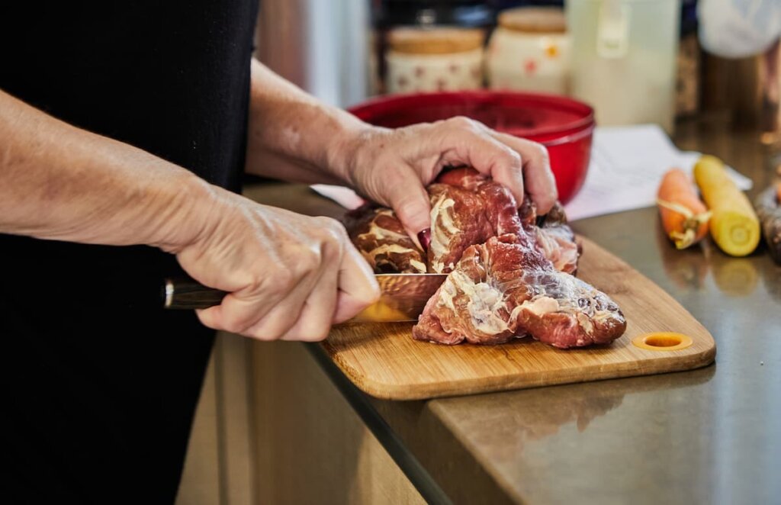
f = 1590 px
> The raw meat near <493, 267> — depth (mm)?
1118 millimeters
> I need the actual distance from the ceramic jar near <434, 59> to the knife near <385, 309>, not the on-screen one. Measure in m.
0.613 meters
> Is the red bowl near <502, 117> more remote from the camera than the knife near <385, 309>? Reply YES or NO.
YES
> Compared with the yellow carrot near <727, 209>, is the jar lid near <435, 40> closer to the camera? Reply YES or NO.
NO
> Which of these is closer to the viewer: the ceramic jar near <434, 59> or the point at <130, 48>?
The point at <130, 48>
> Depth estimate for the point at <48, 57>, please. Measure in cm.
110.3 centimeters
